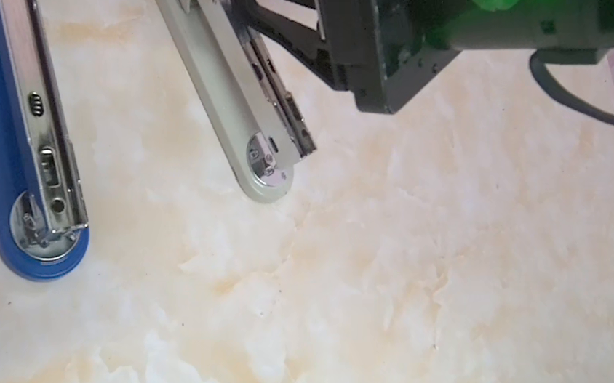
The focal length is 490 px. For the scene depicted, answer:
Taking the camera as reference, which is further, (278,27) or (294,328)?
(294,328)

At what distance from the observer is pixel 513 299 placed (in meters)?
0.43

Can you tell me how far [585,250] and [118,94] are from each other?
0.48 meters

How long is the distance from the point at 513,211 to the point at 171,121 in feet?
1.07

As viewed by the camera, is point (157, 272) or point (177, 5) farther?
point (177, 5)

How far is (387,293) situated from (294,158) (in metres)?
0.12

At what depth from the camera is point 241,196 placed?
0.26 m

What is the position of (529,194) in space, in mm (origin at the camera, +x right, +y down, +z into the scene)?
(186, 4, 486)

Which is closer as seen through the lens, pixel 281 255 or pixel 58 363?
pixel 58 363

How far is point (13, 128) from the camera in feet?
0.58

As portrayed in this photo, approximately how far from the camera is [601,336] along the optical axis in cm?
52.2

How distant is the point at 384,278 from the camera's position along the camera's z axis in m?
0.33

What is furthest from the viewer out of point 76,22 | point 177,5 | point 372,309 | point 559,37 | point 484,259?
point 484,259

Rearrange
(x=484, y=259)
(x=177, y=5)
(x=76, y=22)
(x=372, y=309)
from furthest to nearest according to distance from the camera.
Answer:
(x=484, y=259) > (x=372, y=309) > (x=177, y=5) > (x=76, y=22)

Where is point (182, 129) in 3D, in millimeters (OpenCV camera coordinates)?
(-65, -29, 244)

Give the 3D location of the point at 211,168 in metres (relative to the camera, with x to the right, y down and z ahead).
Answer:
(-0.052, -0.011, 0.251)

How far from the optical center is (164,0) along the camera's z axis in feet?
0.82

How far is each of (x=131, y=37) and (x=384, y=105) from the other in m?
0.13

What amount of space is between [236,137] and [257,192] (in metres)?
0.03

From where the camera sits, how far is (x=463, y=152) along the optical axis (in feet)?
1.39

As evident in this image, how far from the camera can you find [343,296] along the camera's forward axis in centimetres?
29.9

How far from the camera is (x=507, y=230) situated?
1.465 ft

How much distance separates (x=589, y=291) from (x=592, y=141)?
0.538ft
